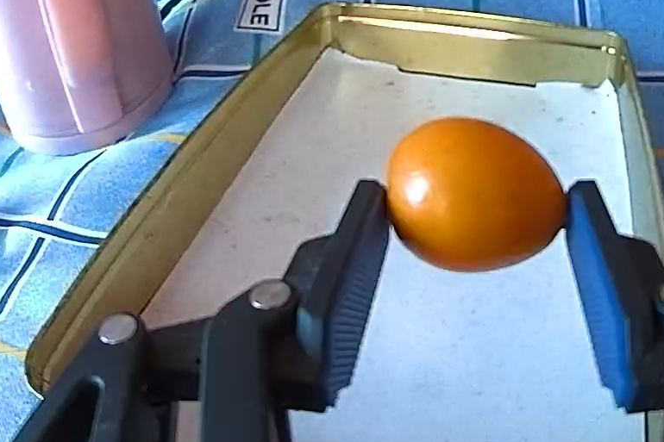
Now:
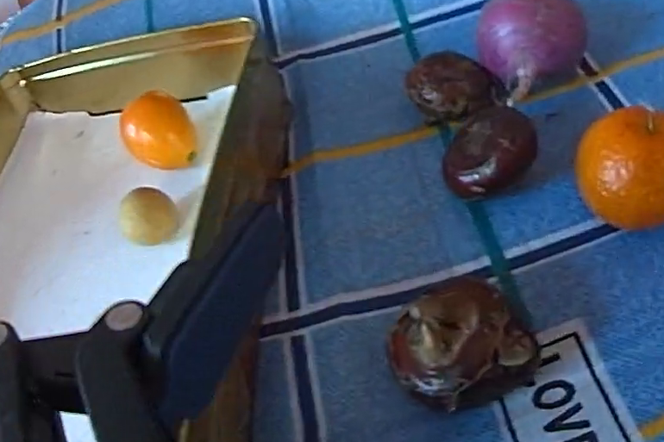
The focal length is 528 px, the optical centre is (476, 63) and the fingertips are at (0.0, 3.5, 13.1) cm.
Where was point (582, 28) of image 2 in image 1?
out of view
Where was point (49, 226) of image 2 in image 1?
[365, 154]
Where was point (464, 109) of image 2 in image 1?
out of view
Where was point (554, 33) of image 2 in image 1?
out of view
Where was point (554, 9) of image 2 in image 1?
out of view
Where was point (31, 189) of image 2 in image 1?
[333, 117]
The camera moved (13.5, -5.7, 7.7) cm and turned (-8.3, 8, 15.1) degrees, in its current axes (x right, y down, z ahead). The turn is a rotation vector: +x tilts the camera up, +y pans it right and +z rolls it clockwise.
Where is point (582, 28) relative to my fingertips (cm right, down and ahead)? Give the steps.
Match in image 1: out of view, so can't triangulate
Depth ≈ 23.7 cm
Right of the camera = (x − centre x) × depth / focal length = (582 − 476) × 23.7 / 528 = 4.8 cm
Down from the camera = (y − centre y) × depth / focal length = (28 − 63) × 23.7 / 528 = -1.6 cm
Offset = (right, down, depth) − fingertips = (4.8, -1.6, 23.7) − (0.0, 3.5, 13.1) = (4.8, -5.1, 10.6) cm
Would the fingertips close on that exact spot? no
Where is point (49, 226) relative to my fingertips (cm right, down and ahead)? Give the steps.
Match in image 1: (365, 154)
Lens distortion: too large to triangulate
Depth ≈ 19.4 cm
Right of the camera ≈ -21.8 cm
Down from the camera ≈ 8.3 cm
Offset = (right, down, depth) − fingertips = (-21.8, 8.3, 19.4) − (0.0, 3.5, 13.1) = (-21.8, 4.8, 6.3) cm
Would the fingertips close on that exact spot? no
